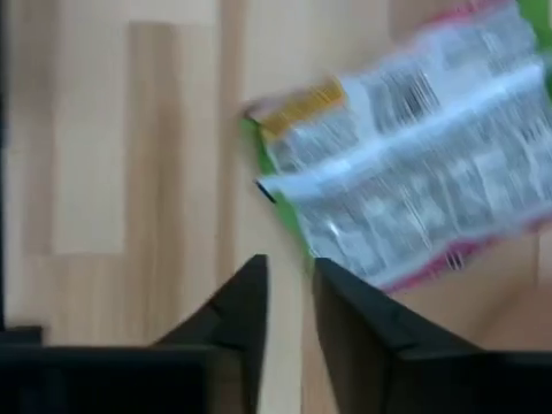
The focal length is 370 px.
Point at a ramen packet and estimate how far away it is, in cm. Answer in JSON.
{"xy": [424, 156], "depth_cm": 15.3}
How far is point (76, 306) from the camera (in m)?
0.18
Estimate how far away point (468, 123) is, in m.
0.15
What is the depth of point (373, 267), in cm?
16.4
